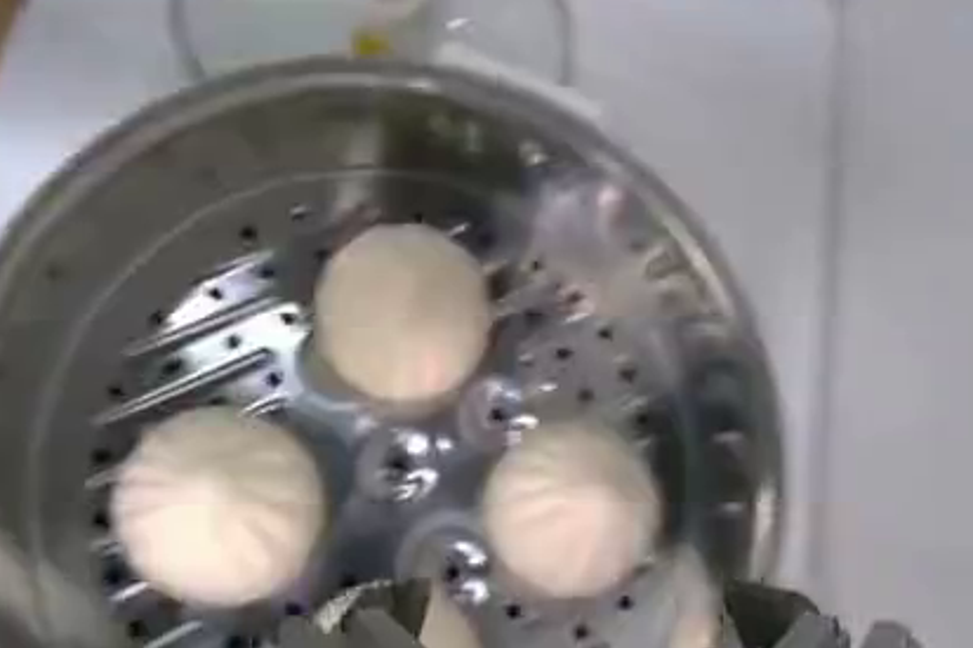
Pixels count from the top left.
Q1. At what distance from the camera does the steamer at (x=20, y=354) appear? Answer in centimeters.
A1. 27.9 centimeters

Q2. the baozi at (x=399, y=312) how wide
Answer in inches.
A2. 3.0 inches

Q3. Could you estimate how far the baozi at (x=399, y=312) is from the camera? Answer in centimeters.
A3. 32.5 centimeters

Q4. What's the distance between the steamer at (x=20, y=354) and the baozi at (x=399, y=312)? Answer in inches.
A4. 5.5 inches

